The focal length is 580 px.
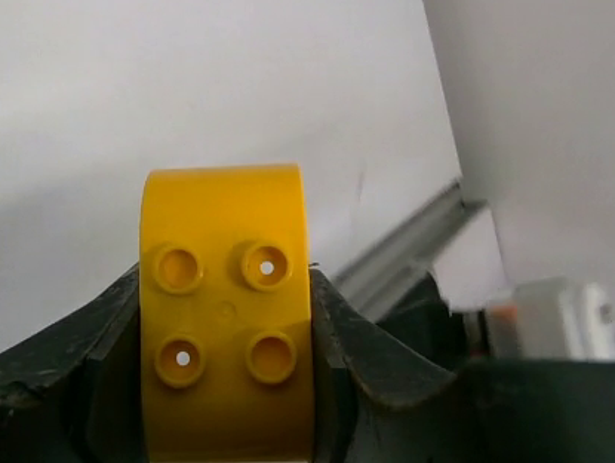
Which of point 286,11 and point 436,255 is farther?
point 436,255

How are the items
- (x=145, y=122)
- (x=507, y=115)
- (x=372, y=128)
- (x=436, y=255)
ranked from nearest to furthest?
(x=145, y=122) → (x=372, y=128) → (x=436, y=255) → (x=507, y=115)

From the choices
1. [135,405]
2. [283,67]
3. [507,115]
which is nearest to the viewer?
[135,405]

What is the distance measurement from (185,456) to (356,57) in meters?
0.561

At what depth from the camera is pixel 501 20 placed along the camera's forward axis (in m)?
0.739

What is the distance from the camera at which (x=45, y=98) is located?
1.153 feet

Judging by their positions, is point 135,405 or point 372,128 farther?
point 372,128

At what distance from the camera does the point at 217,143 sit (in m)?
0.463

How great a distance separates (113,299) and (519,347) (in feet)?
0.417

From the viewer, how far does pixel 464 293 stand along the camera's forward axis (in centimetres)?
78.4

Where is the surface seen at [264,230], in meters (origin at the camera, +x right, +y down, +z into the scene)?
(-0.009, 0.000, 0.116)

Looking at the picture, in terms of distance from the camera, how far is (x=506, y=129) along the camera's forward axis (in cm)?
79.3

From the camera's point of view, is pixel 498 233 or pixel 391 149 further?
pixel 498 233

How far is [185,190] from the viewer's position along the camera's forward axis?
0.117 meters

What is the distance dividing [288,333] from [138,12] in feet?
1.194

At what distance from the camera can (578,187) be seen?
768 millimetres

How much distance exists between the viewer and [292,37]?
539 millimetres

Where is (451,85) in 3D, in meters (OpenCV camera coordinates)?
(0.196, -0.201, 0.812)

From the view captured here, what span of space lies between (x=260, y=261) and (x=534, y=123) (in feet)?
2.408

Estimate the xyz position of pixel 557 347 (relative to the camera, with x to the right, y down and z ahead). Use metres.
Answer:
(0.071, 0.033, 0.172)

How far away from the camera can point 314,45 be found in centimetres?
56.4

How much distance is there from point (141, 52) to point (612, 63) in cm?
55.0

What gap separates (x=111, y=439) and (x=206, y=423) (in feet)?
0.075
